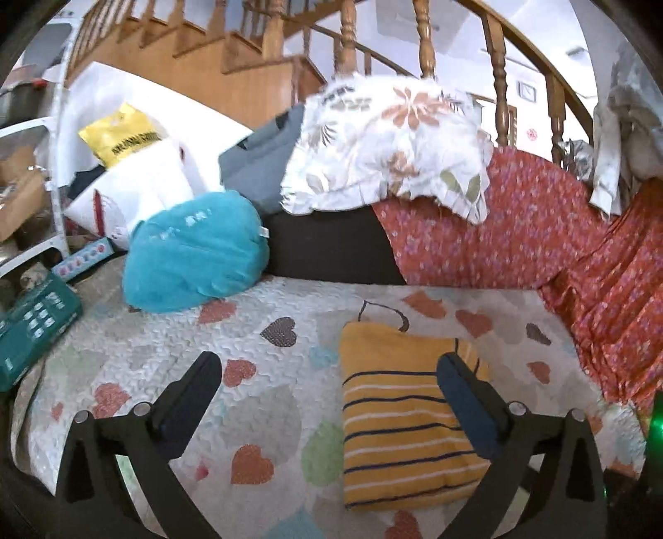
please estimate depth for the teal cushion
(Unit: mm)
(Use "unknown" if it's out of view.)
Roughly 486 mm

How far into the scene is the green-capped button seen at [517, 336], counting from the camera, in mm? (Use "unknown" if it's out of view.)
unknown

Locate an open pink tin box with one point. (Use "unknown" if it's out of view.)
unknown

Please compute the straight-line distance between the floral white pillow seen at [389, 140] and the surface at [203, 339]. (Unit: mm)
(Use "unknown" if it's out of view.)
Roughly 538 mm

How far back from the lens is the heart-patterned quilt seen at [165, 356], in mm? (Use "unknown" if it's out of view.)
Roughly 389 mm

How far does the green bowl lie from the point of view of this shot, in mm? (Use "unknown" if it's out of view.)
unknown

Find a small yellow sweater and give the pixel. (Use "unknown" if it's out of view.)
[406, 414]

